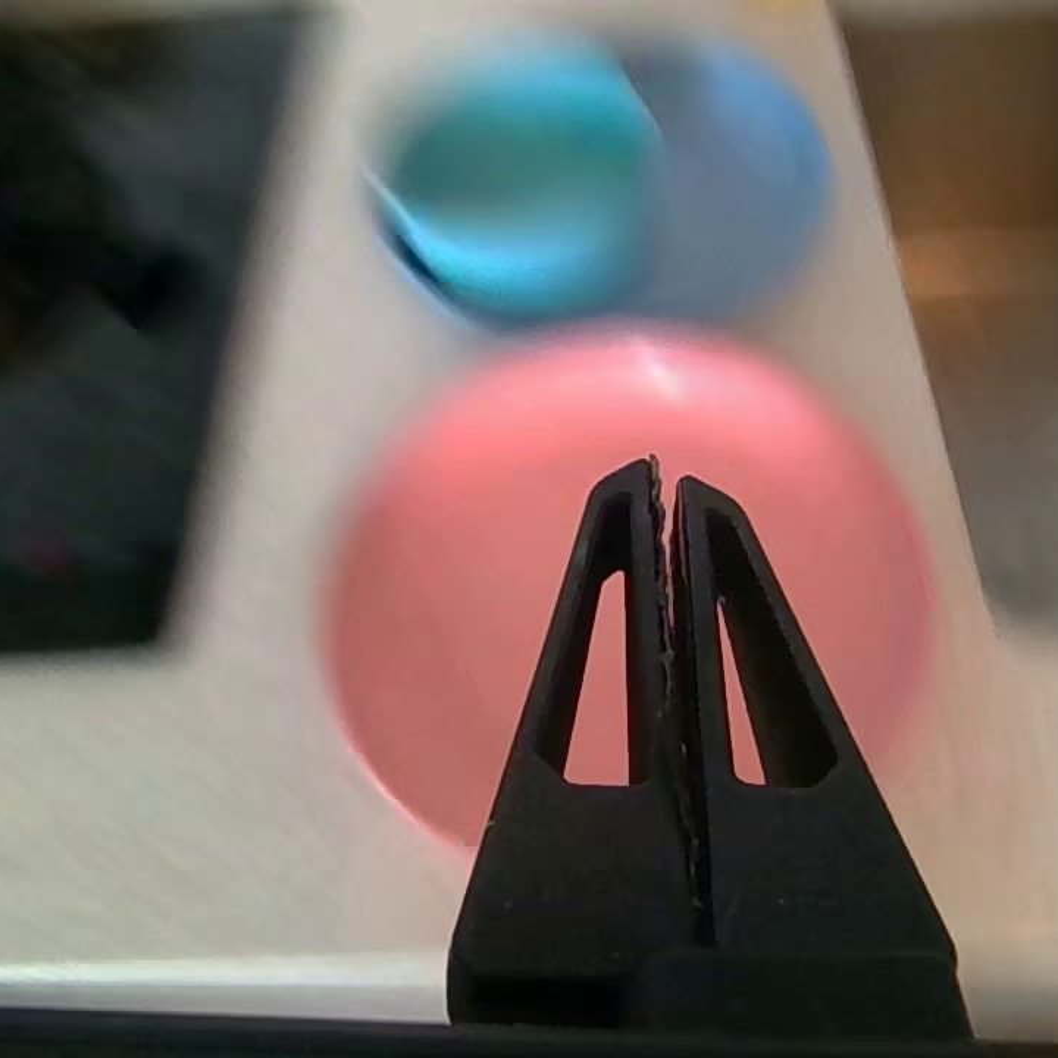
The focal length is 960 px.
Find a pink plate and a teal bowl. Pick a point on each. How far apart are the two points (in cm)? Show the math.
Pink plate: at (614, 394), depth ≈ 37.5 cm
Teal bowl: at (517, 178), depth ≈ 44.3 cm
Offset in the image plane ≈ 11.8 cm
Depth offset = 44.3 - 37.5 = 6.8 cm
Distance = sqrt(offset in the image plane^2 + depth offset^2) = sqrt(11.8^2 + 6.8^2) = 13.6 cm
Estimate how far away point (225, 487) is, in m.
0.391
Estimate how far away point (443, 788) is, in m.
0.307
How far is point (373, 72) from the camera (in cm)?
53.9
